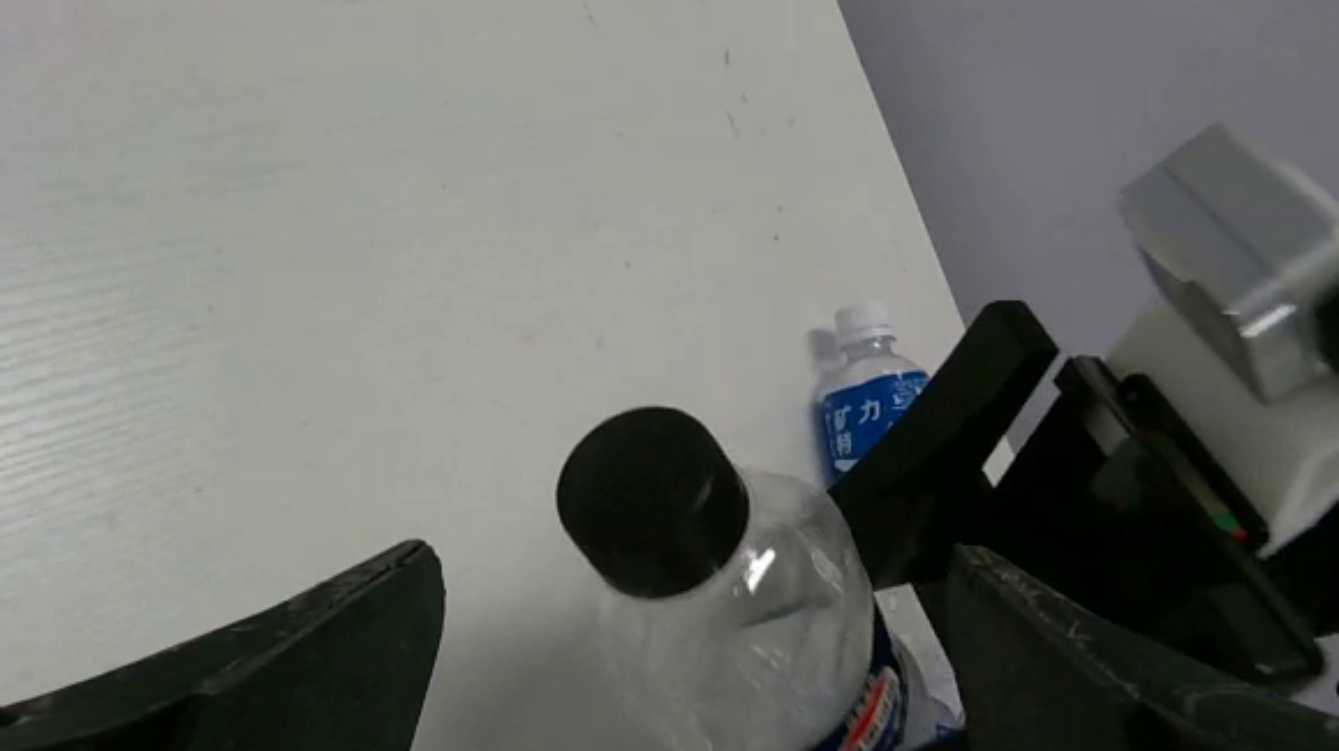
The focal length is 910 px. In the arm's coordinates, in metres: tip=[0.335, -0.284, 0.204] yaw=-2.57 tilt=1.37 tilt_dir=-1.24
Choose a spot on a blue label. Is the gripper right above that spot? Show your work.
Blue label: pixel (861, 412)
Where the gripper would land: (689, 563)
Error right in the image ≈ 0.277 m
Error up in the image ≈ 0.165 m
Image right, in the arm's axes = (cos(yaw), sin(yaw)) = (cos(-2.57), sin(-2.57)) = (-0.841, -0.541)
Image up, in the arm's axes = (-sin(yaw), cos(yaw)) = (0.541, -0.841)
Move = error right × image right + error up × image up = 0.277 × (-0.841, -0.541) + 0.165 × (0.541, -0.841) = (-0.144, -0.289) m
New position = tip + move = (0.335, -0.284) + (-0.144, -0.289) = (0.191, -0.573) m
Distance to move = √((-0.144)² + (-0.289)²) = 0.323 m
Lined up (within 0.02 m)? 0.323 ≥ 0.02, so no
